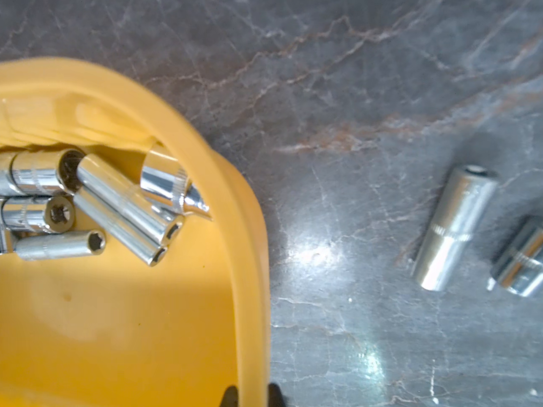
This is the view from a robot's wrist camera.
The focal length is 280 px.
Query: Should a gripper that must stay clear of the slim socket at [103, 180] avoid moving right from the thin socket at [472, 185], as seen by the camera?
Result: No
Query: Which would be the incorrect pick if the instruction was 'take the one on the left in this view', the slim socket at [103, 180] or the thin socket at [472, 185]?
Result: The thin socket
